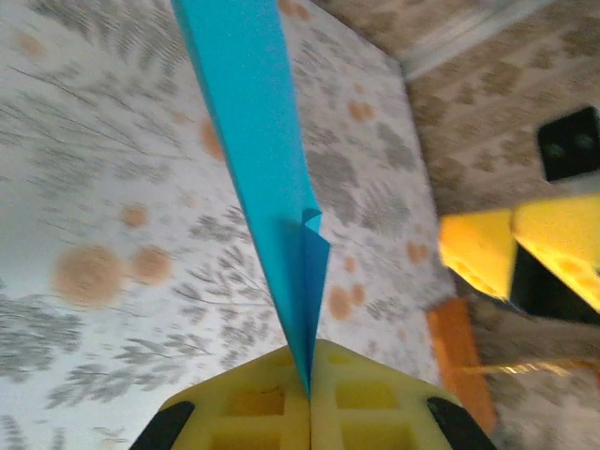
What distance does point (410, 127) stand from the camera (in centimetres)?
71.8

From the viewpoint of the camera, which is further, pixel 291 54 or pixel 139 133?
pixel 291 54

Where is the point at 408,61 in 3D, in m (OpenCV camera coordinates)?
(0.224, -0.350, 0.774)

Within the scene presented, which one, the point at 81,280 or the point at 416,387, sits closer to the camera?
the point at 416,387

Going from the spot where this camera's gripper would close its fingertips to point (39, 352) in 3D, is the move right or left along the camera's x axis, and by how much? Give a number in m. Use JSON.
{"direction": "left", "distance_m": 0.154}

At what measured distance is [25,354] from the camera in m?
0.205

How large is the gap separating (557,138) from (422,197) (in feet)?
1.461

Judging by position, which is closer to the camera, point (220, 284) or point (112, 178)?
point (112, 178)

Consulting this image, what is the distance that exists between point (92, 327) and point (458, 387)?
1.756ft

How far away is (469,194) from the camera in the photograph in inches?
28.29

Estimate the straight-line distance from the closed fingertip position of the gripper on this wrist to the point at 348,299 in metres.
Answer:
0.347

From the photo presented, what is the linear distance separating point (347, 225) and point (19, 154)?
0.342m

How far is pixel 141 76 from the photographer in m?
0.304

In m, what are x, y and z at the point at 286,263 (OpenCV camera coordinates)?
(-0.004, 0.008, 0.081)

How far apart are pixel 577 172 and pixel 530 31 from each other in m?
0.589

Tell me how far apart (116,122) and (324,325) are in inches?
10.79

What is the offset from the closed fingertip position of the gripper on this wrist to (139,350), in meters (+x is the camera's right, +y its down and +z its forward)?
(-0.114, 0.051, 0.155)

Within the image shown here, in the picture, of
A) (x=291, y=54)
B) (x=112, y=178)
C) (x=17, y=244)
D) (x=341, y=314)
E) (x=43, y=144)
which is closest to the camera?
(x=17, y=244)

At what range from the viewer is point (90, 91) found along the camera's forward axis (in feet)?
0.884

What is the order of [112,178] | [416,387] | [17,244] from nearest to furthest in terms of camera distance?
[416,387]
[17,244]
[112,178]

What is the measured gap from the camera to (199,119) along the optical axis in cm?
33.8

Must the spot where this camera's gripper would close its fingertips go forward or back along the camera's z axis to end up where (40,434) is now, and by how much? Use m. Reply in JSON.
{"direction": "forward", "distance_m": 0.107}

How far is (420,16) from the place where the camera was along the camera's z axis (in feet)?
2.212

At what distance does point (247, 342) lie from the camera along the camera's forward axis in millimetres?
315

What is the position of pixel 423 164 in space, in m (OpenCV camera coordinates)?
(0.235, -0.119, 0.713)

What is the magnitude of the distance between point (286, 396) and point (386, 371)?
0.067 ft

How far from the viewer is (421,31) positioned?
28.14 inches
